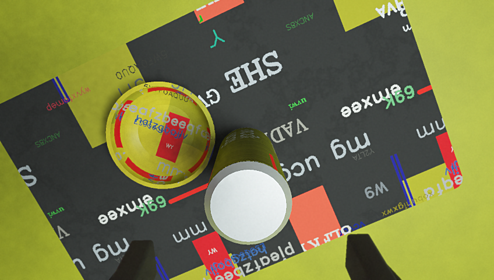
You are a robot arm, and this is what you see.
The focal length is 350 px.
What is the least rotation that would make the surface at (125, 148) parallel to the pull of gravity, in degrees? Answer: 45 degrees
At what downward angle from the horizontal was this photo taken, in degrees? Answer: 79 degrees
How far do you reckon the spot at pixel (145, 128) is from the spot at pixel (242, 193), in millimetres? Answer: 161 mm
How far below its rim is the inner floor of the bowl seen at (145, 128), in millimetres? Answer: 22 mm
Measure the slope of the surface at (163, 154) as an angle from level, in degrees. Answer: 0 degrees
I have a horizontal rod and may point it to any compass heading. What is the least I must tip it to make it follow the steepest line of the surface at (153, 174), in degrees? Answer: 50 degrees
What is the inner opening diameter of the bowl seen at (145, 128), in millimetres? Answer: 89 mm
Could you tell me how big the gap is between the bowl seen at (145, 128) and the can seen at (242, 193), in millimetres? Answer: 4 mm
